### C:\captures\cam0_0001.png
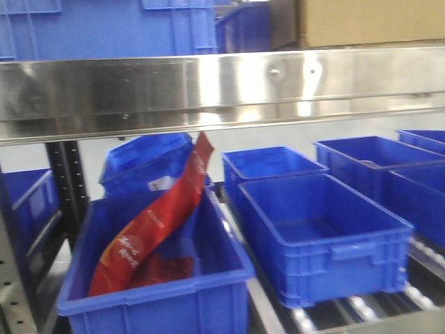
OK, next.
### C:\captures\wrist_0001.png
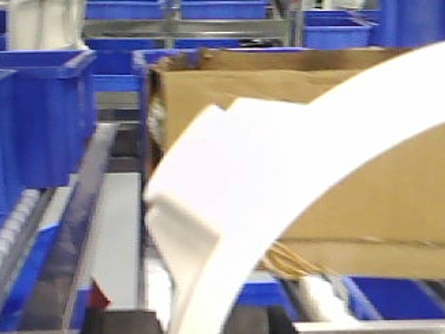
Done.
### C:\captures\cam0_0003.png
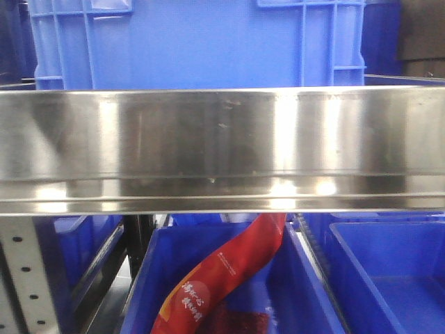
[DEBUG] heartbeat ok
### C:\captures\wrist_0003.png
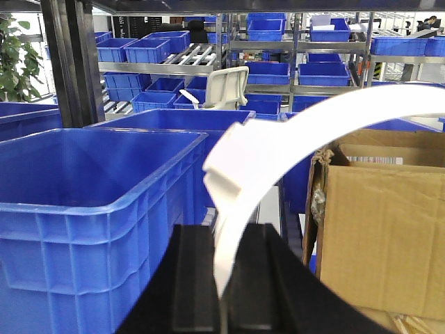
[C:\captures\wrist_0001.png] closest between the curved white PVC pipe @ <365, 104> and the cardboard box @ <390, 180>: the curved white PVC pipe
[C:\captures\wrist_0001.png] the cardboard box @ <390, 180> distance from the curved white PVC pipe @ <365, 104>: 505 millimeters
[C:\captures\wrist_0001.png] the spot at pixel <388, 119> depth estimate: 101 millimeters
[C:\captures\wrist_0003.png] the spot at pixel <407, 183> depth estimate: 352 millimeters
